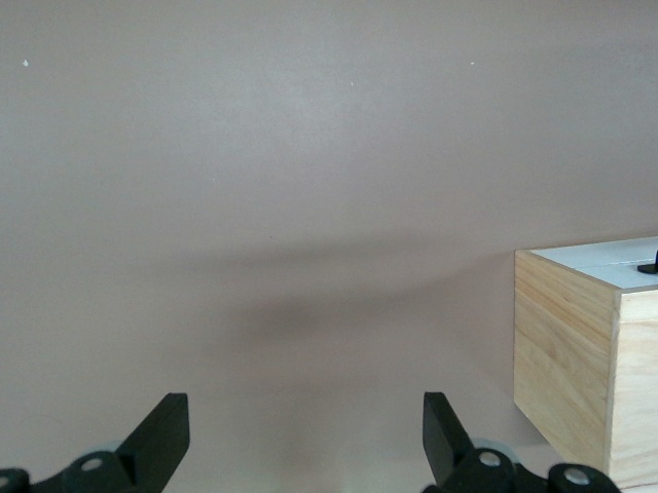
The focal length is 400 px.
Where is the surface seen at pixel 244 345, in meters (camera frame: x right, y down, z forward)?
(-0.131, 0.141, 0.591)

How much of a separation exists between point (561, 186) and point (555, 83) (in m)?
0.140

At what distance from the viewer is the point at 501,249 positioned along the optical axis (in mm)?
582

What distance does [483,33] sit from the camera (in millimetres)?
511

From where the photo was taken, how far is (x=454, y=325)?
0.606 meters

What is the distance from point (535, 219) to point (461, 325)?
0.622ft

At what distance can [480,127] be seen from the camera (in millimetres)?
539

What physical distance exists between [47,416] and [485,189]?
732 mm

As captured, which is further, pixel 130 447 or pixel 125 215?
pixel 125 215

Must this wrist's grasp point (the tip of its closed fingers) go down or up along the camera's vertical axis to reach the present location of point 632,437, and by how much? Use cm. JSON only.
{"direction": "down", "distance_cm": 13.8}

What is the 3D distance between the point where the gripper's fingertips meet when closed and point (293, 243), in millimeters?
404

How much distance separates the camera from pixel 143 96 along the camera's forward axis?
50.2cm

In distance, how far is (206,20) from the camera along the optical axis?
486 mm

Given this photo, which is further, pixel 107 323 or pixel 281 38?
pixel 107 323

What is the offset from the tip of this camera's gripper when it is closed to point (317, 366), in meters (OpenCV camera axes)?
(-0.013, 0.113, 0.443)

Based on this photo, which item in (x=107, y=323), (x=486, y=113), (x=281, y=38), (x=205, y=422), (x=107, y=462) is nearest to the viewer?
(x=107, y=462)

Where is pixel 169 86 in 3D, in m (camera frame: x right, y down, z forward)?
(-0.206, -0.208, 0.501)

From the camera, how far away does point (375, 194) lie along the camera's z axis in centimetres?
55.1

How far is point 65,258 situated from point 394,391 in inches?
20.41

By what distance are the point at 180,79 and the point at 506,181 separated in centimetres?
45.6

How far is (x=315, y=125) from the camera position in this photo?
524 millimetres

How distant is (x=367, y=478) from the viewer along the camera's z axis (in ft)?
2.179

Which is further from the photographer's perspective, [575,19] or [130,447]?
[575,19]

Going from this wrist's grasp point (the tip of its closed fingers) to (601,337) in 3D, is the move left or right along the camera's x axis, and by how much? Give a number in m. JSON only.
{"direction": "right", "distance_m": 0.299}

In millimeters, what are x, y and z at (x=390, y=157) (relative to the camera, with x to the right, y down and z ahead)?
(78, -127, 540)

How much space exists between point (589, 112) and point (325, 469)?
0.673 meters

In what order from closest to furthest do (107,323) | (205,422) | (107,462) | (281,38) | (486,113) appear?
(107,462)
(281,38)
(486,113)
(107,323)
(205,422)
